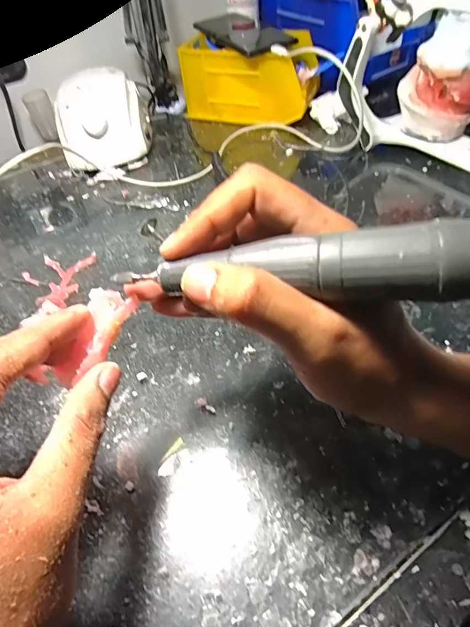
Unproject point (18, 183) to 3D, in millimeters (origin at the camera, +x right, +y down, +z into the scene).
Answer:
(-264, -158, 484)

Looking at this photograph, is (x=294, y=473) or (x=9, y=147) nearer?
(x=294, y=473)

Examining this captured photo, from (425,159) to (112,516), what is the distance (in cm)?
46.8

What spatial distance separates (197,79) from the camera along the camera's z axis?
1.732ft

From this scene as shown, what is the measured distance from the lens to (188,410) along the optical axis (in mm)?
269

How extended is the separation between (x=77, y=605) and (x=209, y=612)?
0.067 metres

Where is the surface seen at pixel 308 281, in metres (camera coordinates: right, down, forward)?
(0.027, -0.012, 0.147)

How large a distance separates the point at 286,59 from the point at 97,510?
1.629 feet

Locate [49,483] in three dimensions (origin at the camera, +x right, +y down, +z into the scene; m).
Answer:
(-0.067, 0.061, 0.143)

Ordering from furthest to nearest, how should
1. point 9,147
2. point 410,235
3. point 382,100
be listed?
1. point 382,100
2. point 9,147
3. point 410,235

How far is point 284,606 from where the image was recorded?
0.195 meters

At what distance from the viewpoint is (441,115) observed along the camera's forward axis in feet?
1.367

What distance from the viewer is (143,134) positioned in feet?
1.576

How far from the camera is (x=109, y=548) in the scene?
0.706 feet

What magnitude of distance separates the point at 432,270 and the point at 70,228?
38.1 cm

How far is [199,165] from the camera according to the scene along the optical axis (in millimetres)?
489

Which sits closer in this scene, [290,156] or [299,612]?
[299,612]

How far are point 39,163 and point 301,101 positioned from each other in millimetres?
348

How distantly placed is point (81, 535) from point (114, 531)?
1.8 cm

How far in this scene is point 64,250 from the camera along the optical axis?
39.2cm

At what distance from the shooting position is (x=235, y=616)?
0.633 ft

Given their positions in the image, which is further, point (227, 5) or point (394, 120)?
point (227, 5)

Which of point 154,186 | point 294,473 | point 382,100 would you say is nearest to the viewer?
point 294,473
